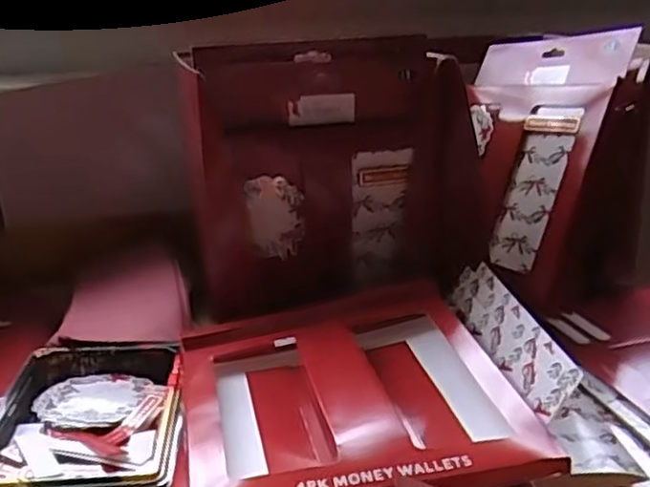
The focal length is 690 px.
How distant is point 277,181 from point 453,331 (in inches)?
7.33

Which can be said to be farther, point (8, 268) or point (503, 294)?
point (8, 268)

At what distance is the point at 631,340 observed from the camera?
66.3 centimetres

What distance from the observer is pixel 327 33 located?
0.901 m

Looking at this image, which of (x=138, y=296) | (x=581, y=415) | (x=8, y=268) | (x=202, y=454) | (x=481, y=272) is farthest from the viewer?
(x=8, y=268)

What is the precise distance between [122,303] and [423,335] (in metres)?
0.276

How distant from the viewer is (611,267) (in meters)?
0.650

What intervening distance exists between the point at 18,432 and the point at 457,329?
0.296m

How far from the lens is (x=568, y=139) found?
0.574m

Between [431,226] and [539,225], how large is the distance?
0.294 feet

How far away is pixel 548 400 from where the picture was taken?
1.291 feet

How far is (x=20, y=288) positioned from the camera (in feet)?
2.448

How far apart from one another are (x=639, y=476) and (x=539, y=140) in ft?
0.984

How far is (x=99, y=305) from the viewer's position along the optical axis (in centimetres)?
60.0

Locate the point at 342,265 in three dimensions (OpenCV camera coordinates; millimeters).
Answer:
(15, 19, 595)

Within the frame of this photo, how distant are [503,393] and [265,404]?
0.148m

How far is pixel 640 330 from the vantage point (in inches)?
25.83

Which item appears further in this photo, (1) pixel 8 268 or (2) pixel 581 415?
(1) pixel 8 268

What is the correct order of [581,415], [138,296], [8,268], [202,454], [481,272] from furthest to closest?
[8,268] > [138,296] > [481,272] > [581,415] > [202,454]

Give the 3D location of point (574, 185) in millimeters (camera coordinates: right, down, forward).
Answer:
(204, -47, 561)

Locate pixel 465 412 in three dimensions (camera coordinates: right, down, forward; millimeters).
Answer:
(84, 101, 411)

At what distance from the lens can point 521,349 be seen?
1.434ft
